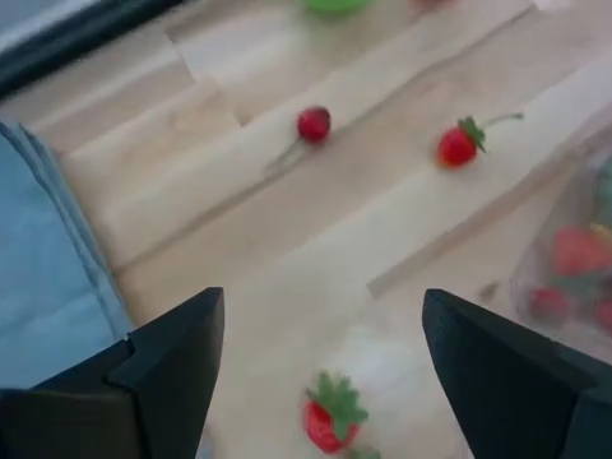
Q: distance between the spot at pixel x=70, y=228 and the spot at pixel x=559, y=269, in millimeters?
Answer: ~308 mm
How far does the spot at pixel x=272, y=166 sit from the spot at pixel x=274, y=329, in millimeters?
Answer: ~106 mm
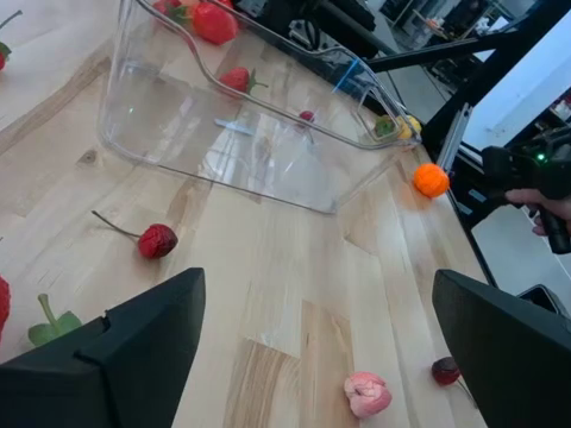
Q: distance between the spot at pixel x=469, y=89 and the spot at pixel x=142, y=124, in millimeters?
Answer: ~650 mm
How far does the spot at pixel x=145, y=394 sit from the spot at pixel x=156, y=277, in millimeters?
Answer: ~125 mm
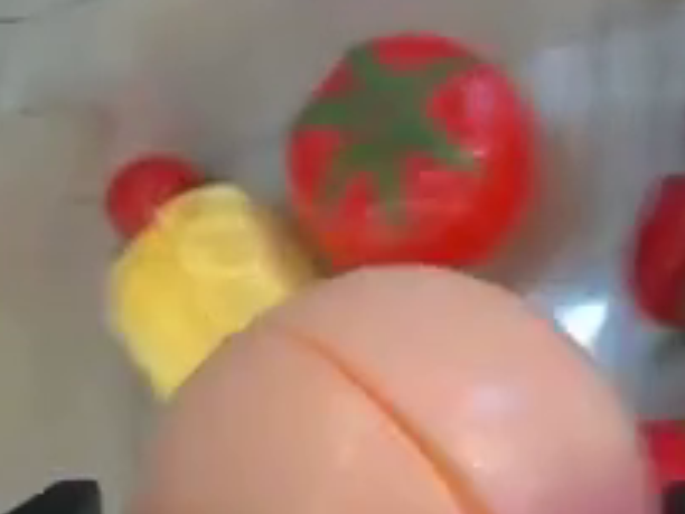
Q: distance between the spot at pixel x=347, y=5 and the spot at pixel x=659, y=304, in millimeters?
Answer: ~115 mm
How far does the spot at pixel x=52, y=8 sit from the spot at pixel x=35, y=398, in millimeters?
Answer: ~115 mm
